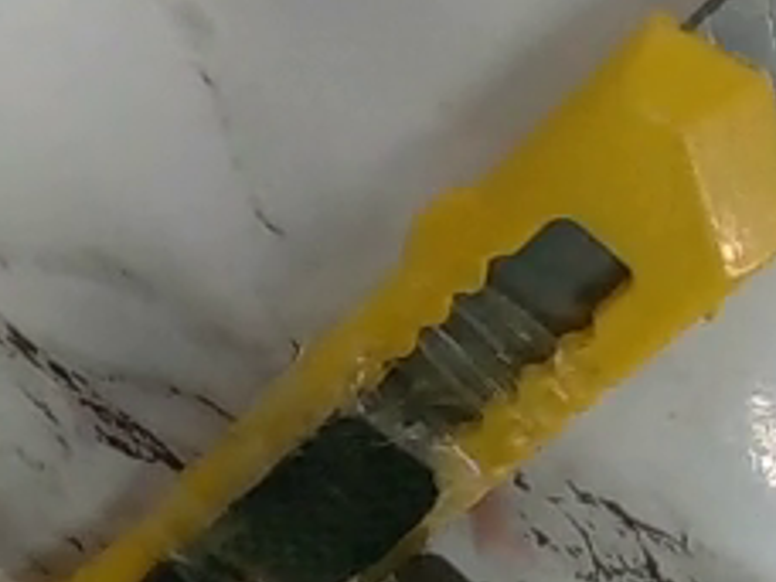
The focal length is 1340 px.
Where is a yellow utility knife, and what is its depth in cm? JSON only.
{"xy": [556, 270], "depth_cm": 11.8}
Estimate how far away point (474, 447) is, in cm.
13.2
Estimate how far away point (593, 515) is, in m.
0.143
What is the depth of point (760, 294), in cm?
12.5
